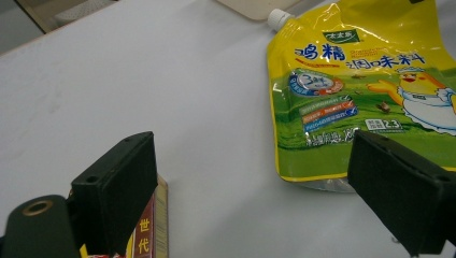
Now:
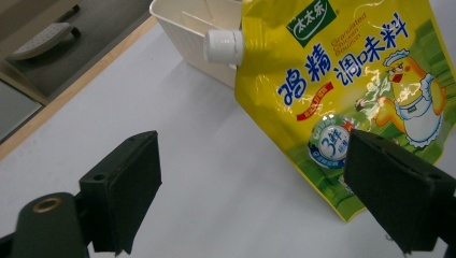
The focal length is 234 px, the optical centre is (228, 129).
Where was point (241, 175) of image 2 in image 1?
[233, 93]
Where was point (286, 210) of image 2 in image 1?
hidden
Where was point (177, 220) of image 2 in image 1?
[149, 125]
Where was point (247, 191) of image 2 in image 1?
[235, 109]
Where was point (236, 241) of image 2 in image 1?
[206, 153]
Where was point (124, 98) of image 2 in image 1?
[136, 19]
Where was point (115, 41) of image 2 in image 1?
hidden
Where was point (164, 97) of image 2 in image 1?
[175, 21]
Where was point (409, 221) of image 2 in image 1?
on the gripper
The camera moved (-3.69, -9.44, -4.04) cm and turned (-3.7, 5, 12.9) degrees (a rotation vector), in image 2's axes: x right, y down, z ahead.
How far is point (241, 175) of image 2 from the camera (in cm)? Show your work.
Match in image 1: (233, 93)
Lens distortion: small
Without the rotation = (233, 93) rotated by (3.7, -5, -12.9) degrees = (203, 79)
Parallax in y = 79 - 175 = -96 px
Pixels from centre = 79 - 129 = -50 px
Depth = (focal length * move down - pixels from centre * move ahead) / parallax = (234 * (-9.44) - (-50) * (-4.04)) / (-96) = (-2208.96 - 202) / (-96) = -2410.96 / (-96) = 25.1 cm
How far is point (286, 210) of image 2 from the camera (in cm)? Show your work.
Match in image 1: hidden, so can't triangulate
Depth by eye ~ 22.5 cm
